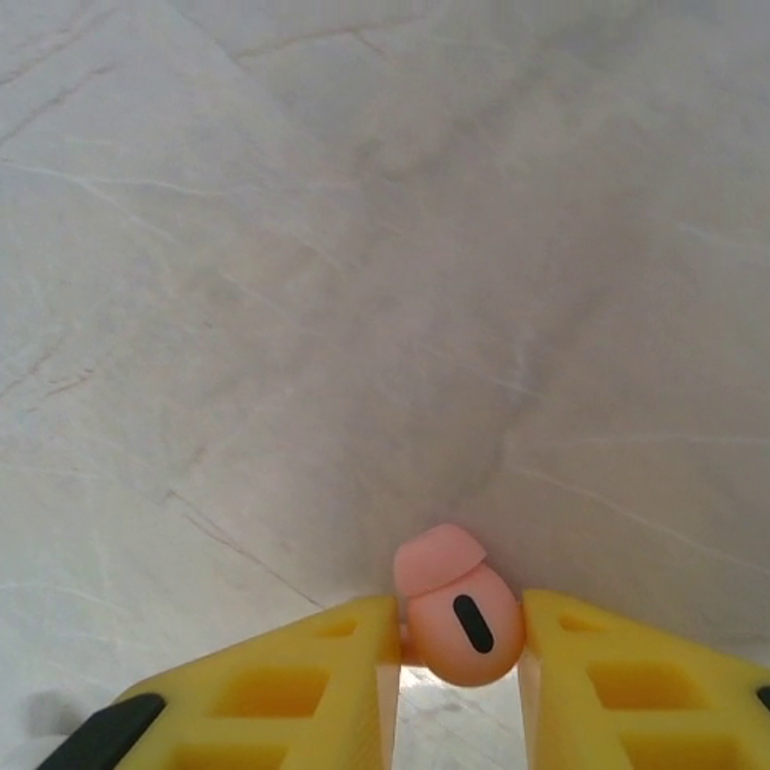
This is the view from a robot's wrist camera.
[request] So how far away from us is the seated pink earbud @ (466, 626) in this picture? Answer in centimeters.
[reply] 8.3 cm
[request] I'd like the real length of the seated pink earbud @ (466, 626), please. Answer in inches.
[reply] 0.9 in
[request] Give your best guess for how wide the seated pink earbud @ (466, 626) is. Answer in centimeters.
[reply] 1.5 cm
